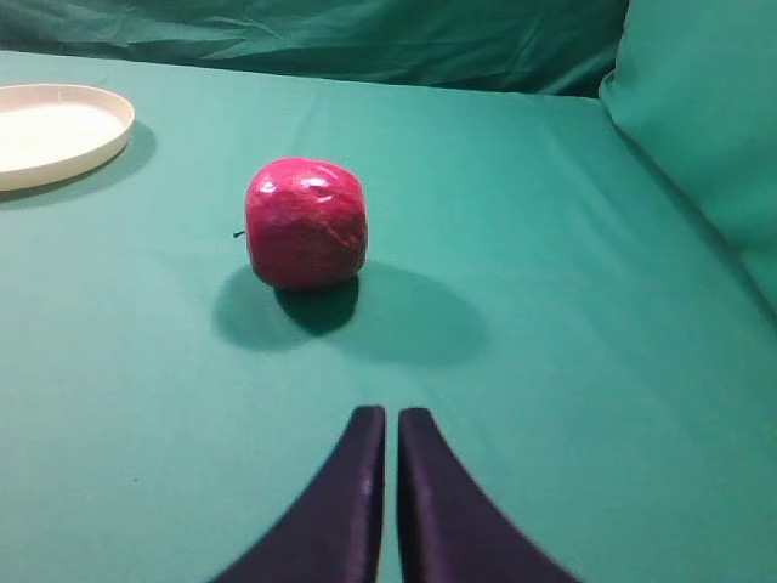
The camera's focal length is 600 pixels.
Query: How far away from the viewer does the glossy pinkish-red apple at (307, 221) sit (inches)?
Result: The glossy pinkish-red apple at (307, 221) sits 13 in from the camera.
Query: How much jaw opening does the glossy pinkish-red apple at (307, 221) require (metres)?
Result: The true width of the glossy pinkish-red apple at (307, 221) is 0.07 m.
